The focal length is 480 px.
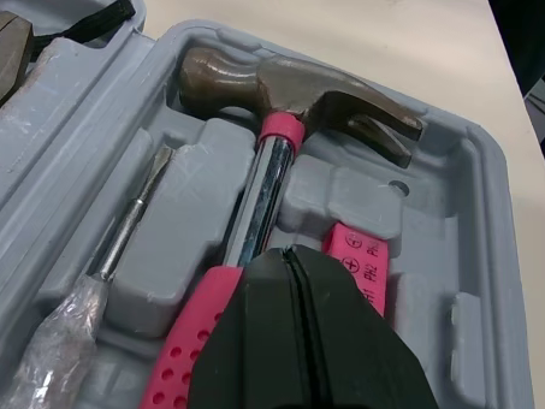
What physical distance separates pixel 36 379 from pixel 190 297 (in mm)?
32

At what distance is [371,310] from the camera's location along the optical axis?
70 mm

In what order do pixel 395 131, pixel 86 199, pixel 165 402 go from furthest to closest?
pixel 395 131, pixel 86 199, pixel 165 402

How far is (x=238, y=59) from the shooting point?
0.146 meters

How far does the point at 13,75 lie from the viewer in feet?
0.405

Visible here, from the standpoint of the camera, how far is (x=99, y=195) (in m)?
0.106

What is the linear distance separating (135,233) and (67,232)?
0.046 ft

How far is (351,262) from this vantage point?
11.8 cm

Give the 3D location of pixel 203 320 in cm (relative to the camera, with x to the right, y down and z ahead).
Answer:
(-1.4, 2.3, 9.3)

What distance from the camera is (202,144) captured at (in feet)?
0.406

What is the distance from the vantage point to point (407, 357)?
63 millimetres

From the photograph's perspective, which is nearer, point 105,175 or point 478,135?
point 105,175

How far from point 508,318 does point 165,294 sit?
8.0 centimetres

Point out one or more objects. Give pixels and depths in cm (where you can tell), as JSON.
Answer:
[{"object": "clear-handled screwdriver", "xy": [110, 270]}, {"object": "hammer", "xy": [289, 83], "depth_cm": 14.6}]

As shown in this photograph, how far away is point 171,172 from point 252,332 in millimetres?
60

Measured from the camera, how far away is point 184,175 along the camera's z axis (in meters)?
0.116

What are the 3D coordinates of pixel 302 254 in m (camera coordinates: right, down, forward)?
(0.006, 0.010, 0.095)

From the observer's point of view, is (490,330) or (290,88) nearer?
(490,330)
